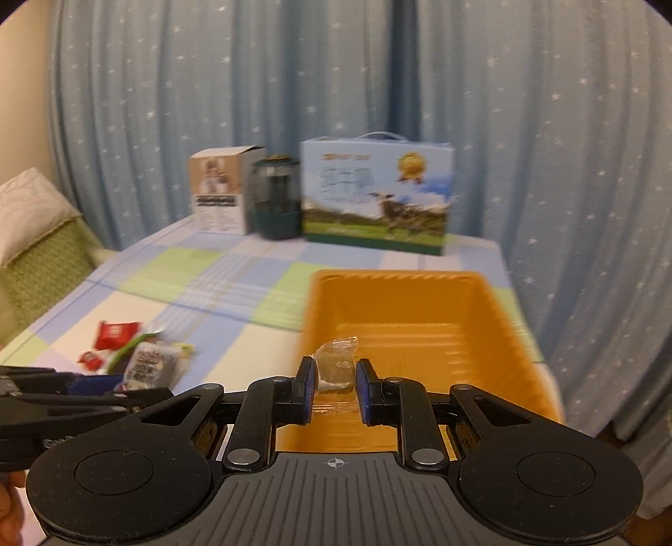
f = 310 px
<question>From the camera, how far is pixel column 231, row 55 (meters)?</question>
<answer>0.654 meters or so.</answer>
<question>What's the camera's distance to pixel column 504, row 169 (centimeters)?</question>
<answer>62.0 centimeters, roughly.</answer>
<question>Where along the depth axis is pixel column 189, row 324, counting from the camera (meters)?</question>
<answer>It's about 0.411 meters away.</answer>
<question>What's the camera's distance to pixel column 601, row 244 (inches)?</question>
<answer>About 26.3 inches.</answer>
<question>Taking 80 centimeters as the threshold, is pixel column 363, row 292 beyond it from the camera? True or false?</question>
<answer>False.</answer>
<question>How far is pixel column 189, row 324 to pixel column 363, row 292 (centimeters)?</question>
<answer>24.6 centimeters</answer>
